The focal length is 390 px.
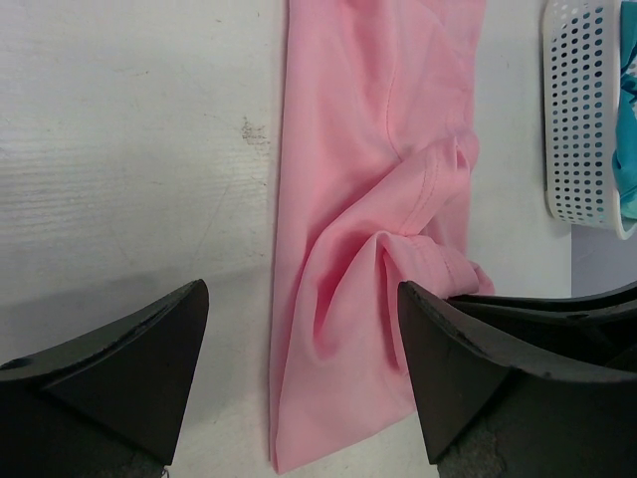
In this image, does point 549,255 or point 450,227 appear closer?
point 450,227

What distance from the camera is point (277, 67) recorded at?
0.726ft

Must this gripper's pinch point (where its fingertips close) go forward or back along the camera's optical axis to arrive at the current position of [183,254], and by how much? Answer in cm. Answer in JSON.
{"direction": "forward", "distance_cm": 3.9}

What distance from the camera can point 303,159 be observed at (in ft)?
0.77

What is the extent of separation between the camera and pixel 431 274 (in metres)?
0.24

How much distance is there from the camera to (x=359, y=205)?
0.755 ft

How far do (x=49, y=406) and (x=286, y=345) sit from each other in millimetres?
172

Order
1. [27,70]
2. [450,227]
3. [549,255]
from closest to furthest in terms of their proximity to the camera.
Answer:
1. [27,70]
2. [450,227]
3. [549,255]

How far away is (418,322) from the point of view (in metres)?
0.12

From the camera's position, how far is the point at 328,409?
0.22 metres

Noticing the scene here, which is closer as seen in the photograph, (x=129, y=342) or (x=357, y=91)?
(x=129, y=342)

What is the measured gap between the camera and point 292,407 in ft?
0.71

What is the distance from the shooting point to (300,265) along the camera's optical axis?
0.744 feet

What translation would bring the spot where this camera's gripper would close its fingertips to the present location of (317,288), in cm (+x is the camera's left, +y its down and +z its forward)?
(-0.5, 0.8, 7.1)

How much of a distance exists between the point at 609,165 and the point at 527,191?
9.2cm

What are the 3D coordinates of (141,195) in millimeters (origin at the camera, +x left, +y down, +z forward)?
(78, -21, 174)

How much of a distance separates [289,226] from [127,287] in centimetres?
9.3

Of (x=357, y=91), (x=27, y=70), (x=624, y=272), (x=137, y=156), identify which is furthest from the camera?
(x=624, y=272)

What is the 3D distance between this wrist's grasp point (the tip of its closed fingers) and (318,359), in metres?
0.08

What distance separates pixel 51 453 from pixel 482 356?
0.260 ft

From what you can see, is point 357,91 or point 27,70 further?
point 357,91

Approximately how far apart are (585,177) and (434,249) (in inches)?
14.28

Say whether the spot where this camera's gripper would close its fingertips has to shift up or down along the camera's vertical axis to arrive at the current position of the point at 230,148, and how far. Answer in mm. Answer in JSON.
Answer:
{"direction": "up", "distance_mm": 66}

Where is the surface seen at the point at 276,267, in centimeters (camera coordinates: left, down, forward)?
(2.3, 1.4, 22.5)

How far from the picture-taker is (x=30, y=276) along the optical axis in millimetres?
147

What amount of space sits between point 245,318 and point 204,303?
2.76 inches

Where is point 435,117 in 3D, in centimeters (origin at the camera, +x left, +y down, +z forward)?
(-9.1, -9.7, 29.8)
